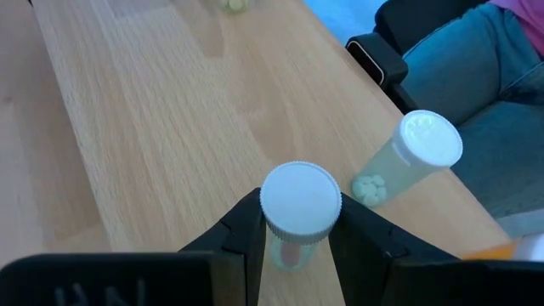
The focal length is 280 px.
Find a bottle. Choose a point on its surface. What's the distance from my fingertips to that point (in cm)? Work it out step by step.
Where the fingertips would meet: pixel (299, 203), depth ≈ 11.0 cm
Bottle: pixel (301, 195), depth ≈ 9.1 cm
Ahead = object depth − fingertip depth = 9.1 − 11.0 = -1.9 cm
Right of the fingertips ≈ -0.1 cm
Down from the fingertips ≈ -0.6 cm
Straight-line distance = √(ahead² + right² + down²) = √((-1.9)² + (-0.1)² + (-0.6)²) = 2.0 cm
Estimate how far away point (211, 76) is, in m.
0.191
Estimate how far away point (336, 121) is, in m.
0.186
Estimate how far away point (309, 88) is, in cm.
19.6
